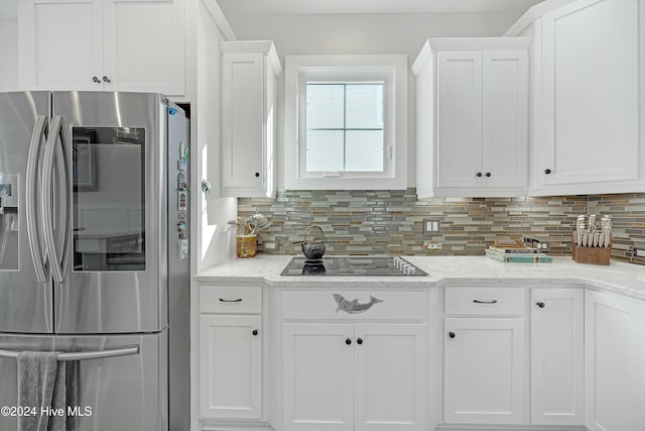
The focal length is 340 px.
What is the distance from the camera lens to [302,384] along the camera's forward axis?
1.77 m

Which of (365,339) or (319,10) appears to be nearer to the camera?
(365,339)

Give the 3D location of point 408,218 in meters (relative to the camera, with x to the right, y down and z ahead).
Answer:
(0.65, 0.02, 2.54)

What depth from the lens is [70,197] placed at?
1.53 metres

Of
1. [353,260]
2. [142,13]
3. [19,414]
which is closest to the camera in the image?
[19,414]

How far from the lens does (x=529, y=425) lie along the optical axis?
1.80 metres

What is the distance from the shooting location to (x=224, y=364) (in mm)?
1834

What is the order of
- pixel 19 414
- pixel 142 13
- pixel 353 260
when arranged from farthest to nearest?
pixel 353 260 → pixel 142 13 → pixel 19 414

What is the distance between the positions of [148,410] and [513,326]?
1.87 meters

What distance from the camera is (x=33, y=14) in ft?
6.02

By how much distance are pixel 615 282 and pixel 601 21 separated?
1.41 m

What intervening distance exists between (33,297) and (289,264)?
127 centimetres

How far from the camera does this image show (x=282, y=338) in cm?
177

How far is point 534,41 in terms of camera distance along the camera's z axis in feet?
6.92

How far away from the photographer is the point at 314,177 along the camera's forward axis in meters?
2.53

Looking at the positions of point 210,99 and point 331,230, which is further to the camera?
point 331,230

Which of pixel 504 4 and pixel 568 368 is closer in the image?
pixel 568 368

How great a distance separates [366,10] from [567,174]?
70.0 inches

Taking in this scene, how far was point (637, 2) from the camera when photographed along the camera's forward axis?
1.75 m

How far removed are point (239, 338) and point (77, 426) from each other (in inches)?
31.5

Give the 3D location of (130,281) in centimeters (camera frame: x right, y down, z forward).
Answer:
(-90, 31, 158)

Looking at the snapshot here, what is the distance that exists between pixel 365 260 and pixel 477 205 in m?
0.95

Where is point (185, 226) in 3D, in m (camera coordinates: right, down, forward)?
(-0.73, 0.06, 1.81)
